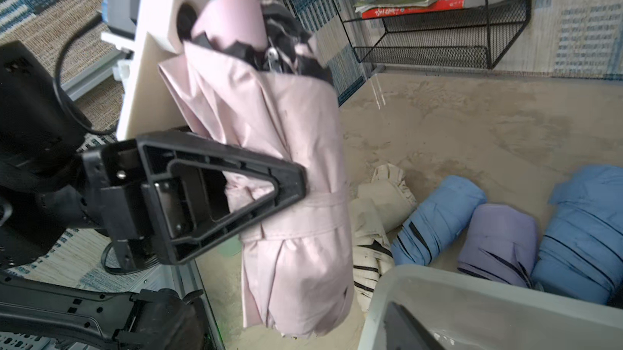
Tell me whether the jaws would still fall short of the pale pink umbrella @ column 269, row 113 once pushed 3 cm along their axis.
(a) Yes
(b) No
(a)
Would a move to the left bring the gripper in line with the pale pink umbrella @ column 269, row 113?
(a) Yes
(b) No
(a)
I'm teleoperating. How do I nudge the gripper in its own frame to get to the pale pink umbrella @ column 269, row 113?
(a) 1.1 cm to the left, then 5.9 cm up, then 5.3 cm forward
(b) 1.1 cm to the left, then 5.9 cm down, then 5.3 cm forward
(a)
